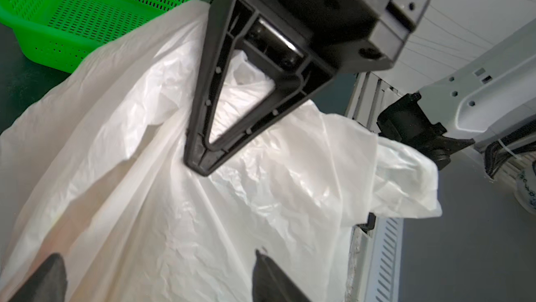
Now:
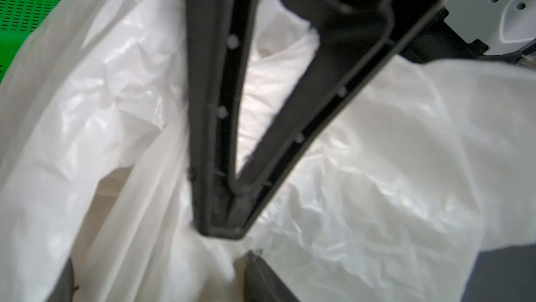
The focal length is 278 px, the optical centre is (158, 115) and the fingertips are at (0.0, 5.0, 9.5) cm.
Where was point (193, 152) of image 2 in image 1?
[190, 120]
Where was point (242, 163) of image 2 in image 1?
[216, 137]
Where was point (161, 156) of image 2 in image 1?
[176, 121]
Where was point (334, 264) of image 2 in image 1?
[263, 218]
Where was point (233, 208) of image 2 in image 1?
[205, 157]
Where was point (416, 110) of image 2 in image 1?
[313, 134]
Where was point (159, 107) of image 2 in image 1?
[180, 96]
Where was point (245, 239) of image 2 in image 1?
[206, 176]
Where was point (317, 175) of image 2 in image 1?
[258, 159]
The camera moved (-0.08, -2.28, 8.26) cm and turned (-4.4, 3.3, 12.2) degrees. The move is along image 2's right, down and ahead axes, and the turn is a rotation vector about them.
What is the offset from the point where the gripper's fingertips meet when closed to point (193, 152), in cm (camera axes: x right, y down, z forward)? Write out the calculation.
Same point in image 1: (190, 120)
Lens distortion: small
Without the rotation = (190, 120) rotated by (4.4, -3.3, -12.2) degrees = (172, 94)
Disparity in y = 94 - 152 = -58 px
Pixels from centre = 94 - 115 = -21 px
Depth = (focal length * move down - pixels from centre * move ahead) / disparity = (278 * (-2.28) - (-21) * 8.26) / (-58) = (-633.84 - (-173.46)) / (-58) = -460.38 / (-58) = 7.9 cm
Right of the camera = (x - centre x) * depth / focal length = (193 - 158) * 7.9 / 278 = 1.0 cm
Down from the camera = (y - centre y) * depth / focal length = (152 - 115) * 7.9 / 278 = 1.1 cm
Offset = (right, down, depth) - fingertips = (1.0, 1.1, 7.9) - (0.0, 5.0, 9.5) = (1.0, -3.9, -1.6) cm
Between the fingers? no
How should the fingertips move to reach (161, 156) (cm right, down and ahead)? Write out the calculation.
Same point in image 1: (176, 121)
Lens distortion: small
Without the rotation = (176, 121) rotated by (4.4, -3.3, -12.2) degrees = (159, 98)
Disparity in y = 98 - 156 = -58 px
Pixels from centre = 98 - 115 = -17 px
Depth = (focal length * move down - pixels from centre * move ahead) / disparity = (278 * (-2.28) - (-17) * 8.26) / (-58) = (-633.84 - (-140.42)) / (-58) = -493.42 / (-58) = 8.5 cm
Right of the camera = (x - centre x) * depth / focal length = (161 - 158) * 8.5 / 278 = 0.1 cm
Down from the camera = (y - centre y) * depth / focal length = (156 - 115) * 8.5 / 278 = 1.3 cm
Offset = (right, down, depth) - fingertips = (0.1, 1.3, 8.5) - (0.0, 5.0, 9.5) = (0.1, -3.7, -1.0) cm
Between the fingers? no
